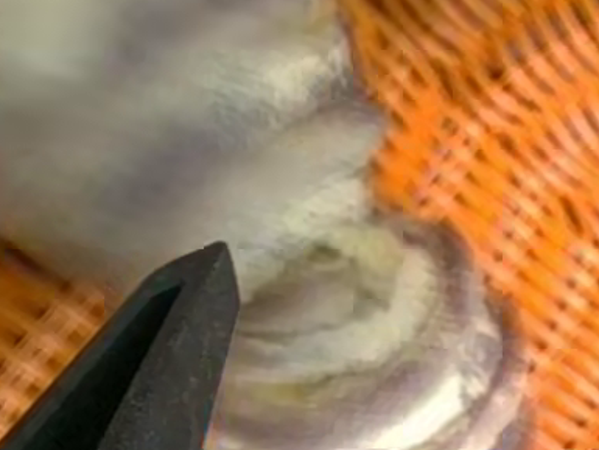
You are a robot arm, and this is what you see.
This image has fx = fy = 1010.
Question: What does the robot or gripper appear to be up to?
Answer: It seems to be reaching toward or handling something, though the exact task isn't clear from this one view.

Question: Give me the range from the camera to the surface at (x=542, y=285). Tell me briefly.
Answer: It's 235 millimeters away.

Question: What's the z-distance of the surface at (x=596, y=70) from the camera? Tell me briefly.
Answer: Close to 206 millimeters.

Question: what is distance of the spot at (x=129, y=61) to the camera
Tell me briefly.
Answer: Close to 148 millimeters.

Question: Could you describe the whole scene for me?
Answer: A shiny, silvery-grey object with smooth folds and a curled, rounded end fills much of the view. It rests on or in front of an orange woven surface that looks like wicker. A dark, pointed gripper finger reaches in from the lower left, and much of the picture is soft and blurry.

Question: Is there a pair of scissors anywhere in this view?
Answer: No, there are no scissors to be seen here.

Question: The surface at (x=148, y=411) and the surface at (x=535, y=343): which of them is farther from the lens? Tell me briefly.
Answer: The surface at (x=535, y=343).

